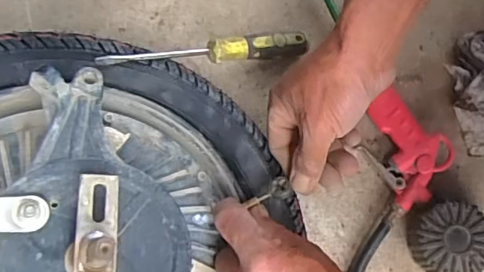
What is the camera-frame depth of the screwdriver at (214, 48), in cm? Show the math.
Opposite edges: (95, 58), (309, 44)
Actual span across the line of sight ≈ 18.8 cm
Span in the image = √((309 - 95)² + (58 - 44)²) = 214 px
Focal length ≈ 510 px
Distance from the camera = focal length × actual span / span in the image = 510 × 18.8 / 214 = 44.8 cm
